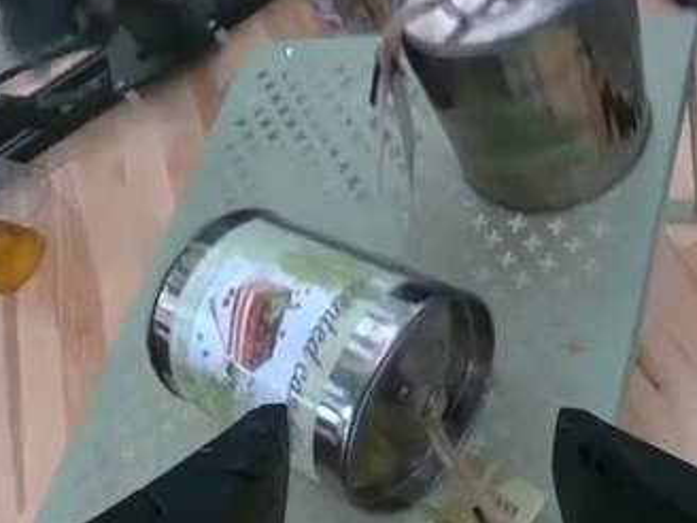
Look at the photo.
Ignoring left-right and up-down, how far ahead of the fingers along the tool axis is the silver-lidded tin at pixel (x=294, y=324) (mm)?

Roughly 94 millimeters ahead of the tips.

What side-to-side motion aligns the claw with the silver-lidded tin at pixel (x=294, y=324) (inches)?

1.1 inches to the left to line up with the silver-lidded tin at pixel (x=294, y=324).

